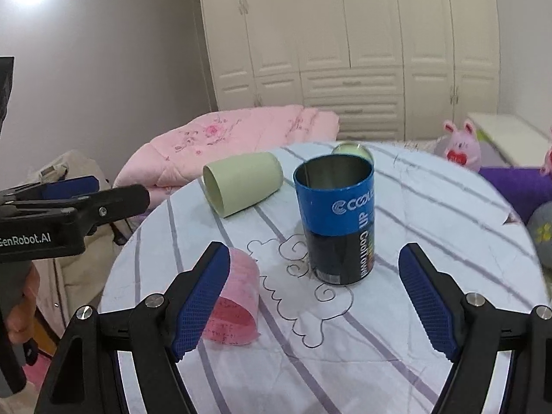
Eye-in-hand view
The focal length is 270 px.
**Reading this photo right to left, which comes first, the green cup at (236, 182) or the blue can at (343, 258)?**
The blue can.

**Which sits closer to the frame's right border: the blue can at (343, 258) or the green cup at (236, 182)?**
The blue can.

